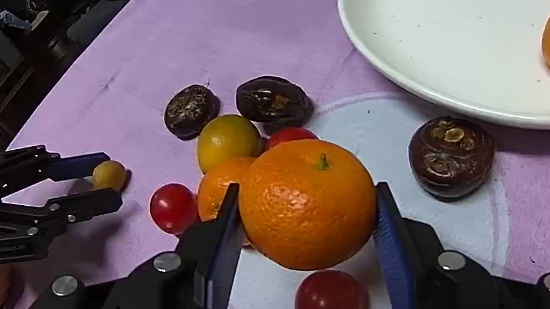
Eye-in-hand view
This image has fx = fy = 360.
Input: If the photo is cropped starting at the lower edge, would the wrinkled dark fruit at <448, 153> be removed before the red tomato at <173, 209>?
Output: no
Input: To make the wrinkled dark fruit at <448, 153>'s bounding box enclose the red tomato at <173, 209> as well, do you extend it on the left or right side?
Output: left
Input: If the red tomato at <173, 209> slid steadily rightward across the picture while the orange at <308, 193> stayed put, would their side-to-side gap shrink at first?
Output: yes
